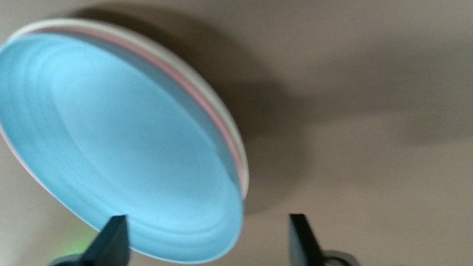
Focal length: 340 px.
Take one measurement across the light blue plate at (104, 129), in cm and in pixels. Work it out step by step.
True size: about 18.5 cm
Opposite edges: (3, 46), (236, 240)
Apparent size = sqrt((236 - 3)^2 + (240 - 46)^2) = 303 px
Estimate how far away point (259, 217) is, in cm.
29.0
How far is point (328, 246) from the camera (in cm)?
28.2
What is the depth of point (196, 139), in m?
0.221
